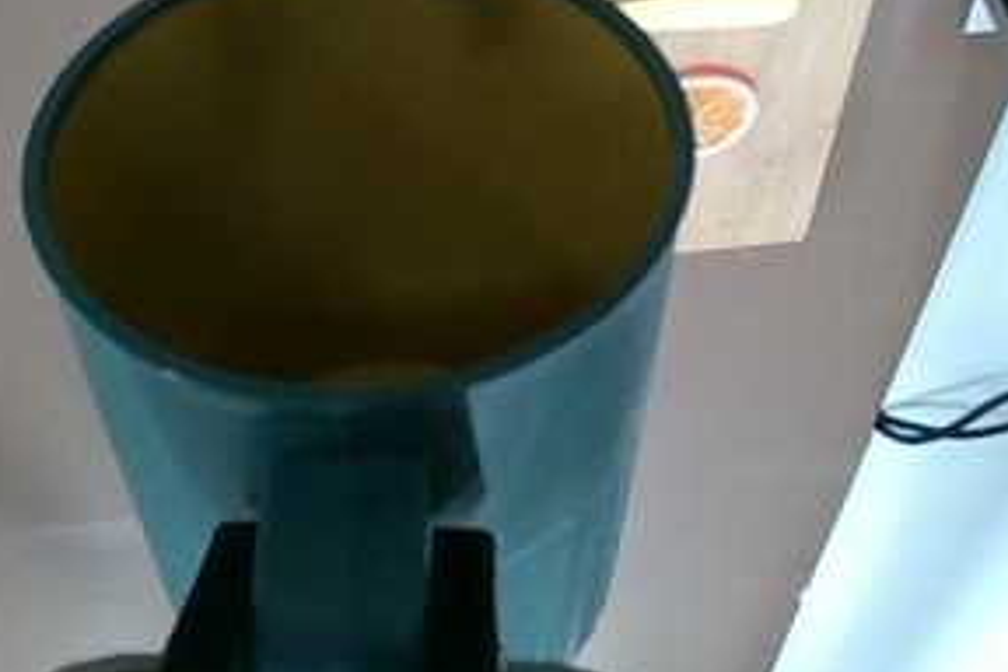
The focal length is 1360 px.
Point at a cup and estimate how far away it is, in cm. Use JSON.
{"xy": [348, 215], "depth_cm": 21.7}
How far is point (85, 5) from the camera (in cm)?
52.0
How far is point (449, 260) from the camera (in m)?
0.219
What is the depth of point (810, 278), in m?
0.715
